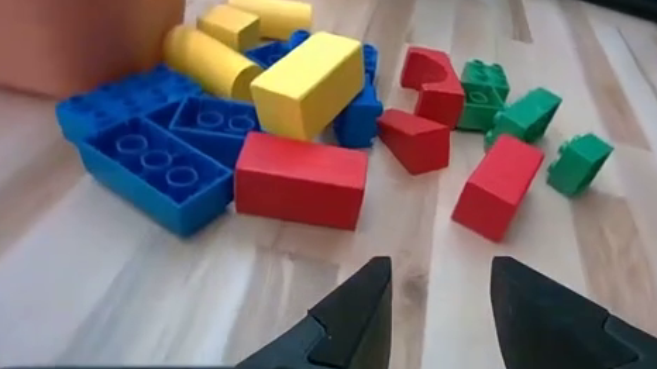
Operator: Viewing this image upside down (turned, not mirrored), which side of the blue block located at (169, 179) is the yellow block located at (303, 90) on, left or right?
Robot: Left
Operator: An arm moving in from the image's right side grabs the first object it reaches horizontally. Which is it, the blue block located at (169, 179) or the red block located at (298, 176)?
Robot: The red block
